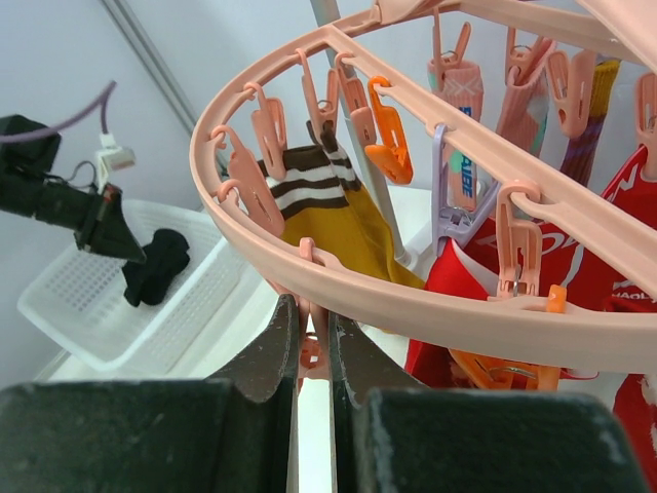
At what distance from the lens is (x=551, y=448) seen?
32 millimetres

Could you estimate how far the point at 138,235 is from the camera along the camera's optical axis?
793mm

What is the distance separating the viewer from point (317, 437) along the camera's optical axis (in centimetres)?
11.4

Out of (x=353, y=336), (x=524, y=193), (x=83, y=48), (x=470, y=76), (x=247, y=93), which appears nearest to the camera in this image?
(x=353, y=336)

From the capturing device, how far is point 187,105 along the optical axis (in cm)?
85.4

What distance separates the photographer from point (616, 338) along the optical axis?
10.2 cm

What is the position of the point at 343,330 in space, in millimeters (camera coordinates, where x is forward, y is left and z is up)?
(108, -4, -21)

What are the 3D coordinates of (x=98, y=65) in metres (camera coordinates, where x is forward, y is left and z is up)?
(0.727, 0.421, 0.338)

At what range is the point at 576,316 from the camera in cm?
10.4

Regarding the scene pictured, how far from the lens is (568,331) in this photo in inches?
4.05

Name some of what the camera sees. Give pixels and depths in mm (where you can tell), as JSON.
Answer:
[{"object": "pink clip", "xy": [316, 354]}, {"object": "black sock", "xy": [155, 269], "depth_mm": 700}]

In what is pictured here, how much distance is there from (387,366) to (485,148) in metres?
0.103

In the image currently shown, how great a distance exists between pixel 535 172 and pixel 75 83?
0.818 metres

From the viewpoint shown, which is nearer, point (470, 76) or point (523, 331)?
point (523, 331)

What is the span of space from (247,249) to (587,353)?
10.7 centimetres

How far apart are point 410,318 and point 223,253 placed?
49.9 cm

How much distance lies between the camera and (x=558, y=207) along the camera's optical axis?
0.123 m

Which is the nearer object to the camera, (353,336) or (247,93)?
(353,336)
